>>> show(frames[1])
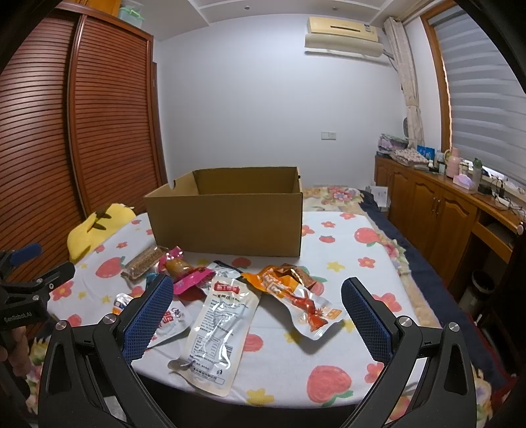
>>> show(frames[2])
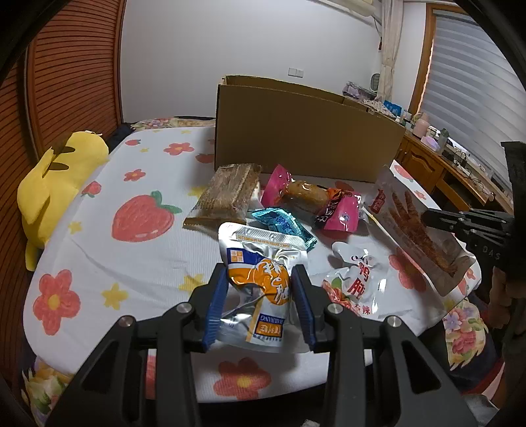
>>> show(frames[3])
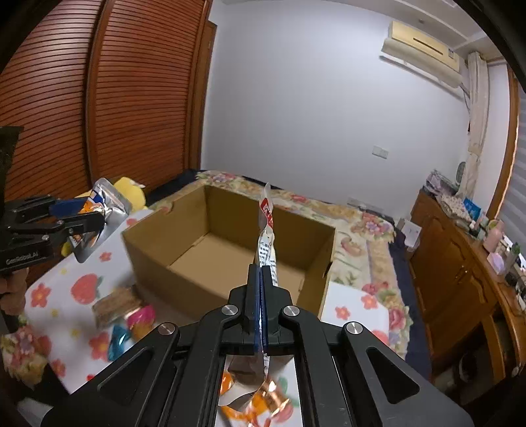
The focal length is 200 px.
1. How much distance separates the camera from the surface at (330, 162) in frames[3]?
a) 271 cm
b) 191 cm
b) 191 cm
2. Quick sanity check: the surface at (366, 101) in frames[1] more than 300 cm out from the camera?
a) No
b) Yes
a) No
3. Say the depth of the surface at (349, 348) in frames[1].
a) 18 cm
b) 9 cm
a) 18 cm
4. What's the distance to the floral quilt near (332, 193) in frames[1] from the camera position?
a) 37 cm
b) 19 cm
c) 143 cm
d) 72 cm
c) 143 cm
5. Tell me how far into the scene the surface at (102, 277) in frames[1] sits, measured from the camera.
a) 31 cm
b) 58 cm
a) 31 cm
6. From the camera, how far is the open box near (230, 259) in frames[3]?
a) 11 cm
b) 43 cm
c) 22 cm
b) 43 cm
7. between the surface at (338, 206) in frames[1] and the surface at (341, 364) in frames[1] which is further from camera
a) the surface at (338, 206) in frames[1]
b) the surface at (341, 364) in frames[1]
a) the surface at (338, 206) in frames[1]
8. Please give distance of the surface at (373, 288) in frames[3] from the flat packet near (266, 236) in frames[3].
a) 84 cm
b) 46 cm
a) 84 cm
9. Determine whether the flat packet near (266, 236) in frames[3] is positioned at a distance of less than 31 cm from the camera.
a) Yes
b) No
a) Yes
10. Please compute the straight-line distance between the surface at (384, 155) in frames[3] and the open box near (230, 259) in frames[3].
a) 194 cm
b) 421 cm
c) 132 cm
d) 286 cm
a) 194 cm
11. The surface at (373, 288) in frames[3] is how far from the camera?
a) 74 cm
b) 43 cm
a) 74 cm
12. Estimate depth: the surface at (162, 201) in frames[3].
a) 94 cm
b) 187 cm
a) 94 cm
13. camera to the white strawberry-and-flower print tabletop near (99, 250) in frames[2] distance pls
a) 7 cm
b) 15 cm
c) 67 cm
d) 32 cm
b) 15 cm
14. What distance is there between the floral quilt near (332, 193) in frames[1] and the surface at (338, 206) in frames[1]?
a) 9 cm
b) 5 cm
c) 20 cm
c) 20 cm
